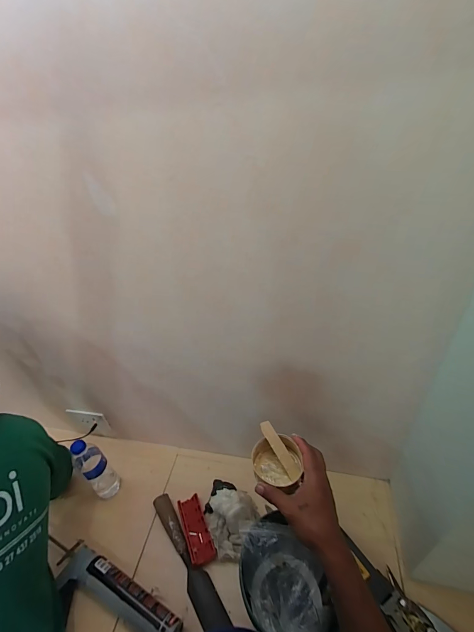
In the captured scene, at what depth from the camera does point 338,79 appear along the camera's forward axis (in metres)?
0.33

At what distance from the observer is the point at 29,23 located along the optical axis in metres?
0.34

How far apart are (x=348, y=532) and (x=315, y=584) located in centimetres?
21.1

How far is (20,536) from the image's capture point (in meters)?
0.48

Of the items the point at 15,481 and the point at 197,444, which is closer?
the point at 15,481

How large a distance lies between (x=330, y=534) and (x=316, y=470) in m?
0.08

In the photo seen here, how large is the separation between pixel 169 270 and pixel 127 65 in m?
0.27

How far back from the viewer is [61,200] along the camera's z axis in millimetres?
475

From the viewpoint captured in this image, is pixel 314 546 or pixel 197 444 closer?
pixel 314 546

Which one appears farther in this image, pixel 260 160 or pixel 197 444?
pixel 197 444

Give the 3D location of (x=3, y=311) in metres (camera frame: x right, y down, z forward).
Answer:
(-0.513, -0.010, 0.664)

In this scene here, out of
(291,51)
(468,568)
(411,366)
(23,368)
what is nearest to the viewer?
(291,51)

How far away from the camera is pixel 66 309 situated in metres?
0.62

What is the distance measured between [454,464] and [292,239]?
0.48m

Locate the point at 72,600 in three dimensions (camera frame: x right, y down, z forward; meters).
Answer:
(-0.332, 0.575, 0.612)

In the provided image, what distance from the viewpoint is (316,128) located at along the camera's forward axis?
366 millimetres

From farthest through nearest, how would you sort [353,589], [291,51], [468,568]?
[468,568], [353,589], [291,51]

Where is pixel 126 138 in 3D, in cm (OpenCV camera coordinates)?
(-14.2, -22.9, 39.1)

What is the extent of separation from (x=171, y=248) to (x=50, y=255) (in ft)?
0.76

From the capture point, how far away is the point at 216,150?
1.286 feet

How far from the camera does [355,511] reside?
67.0cm

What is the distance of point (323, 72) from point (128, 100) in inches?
8.91

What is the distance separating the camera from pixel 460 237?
384mm
